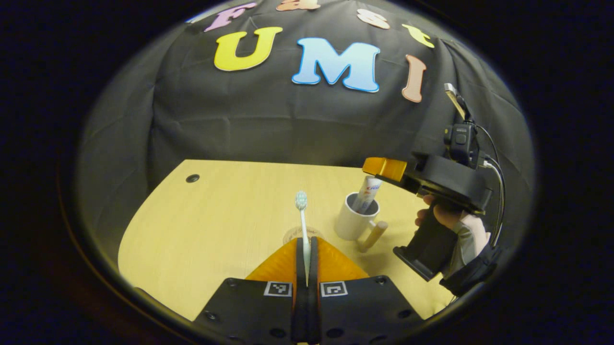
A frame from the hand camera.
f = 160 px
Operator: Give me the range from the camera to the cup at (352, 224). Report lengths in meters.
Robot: 0.30 m
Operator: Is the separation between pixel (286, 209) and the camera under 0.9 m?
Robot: yes
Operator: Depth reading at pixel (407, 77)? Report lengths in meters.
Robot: 0.46 m
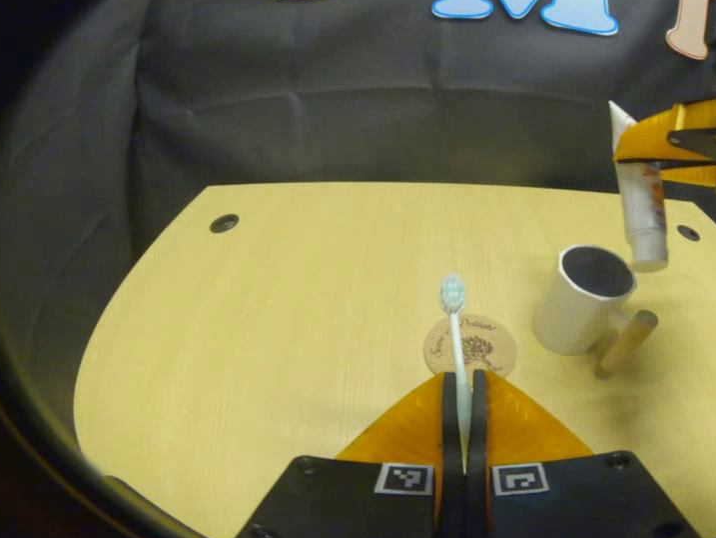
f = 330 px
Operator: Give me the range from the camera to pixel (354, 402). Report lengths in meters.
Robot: 0.29 m
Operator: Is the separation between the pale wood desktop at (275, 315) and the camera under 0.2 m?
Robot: no
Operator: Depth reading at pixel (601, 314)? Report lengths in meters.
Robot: 0.23 m
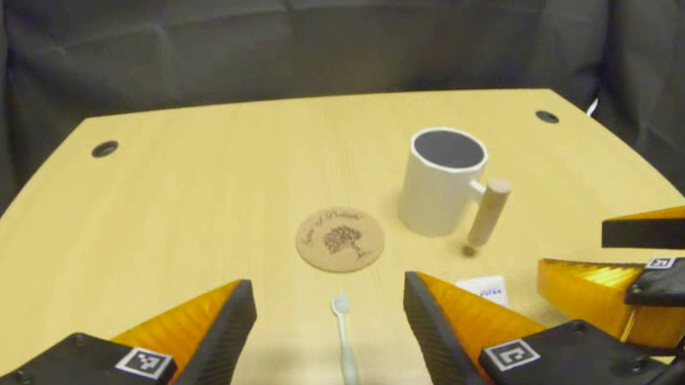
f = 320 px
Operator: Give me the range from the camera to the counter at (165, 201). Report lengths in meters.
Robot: 0.37 m
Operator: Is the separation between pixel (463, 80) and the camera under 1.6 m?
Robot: yes
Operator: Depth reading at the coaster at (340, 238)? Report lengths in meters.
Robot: 0.34 m
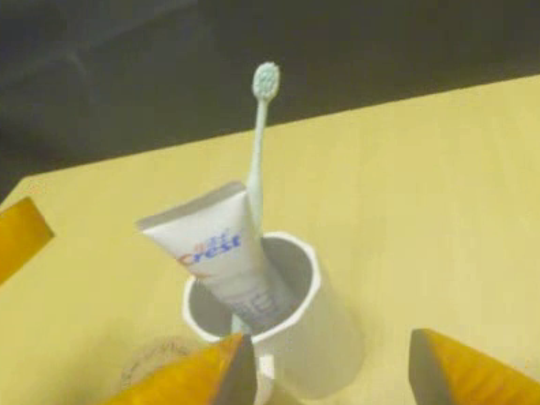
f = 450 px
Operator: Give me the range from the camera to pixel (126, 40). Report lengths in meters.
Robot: 0.59 m
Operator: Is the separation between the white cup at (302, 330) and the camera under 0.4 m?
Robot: yes
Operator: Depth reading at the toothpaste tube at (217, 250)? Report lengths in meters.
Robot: 0.18 m
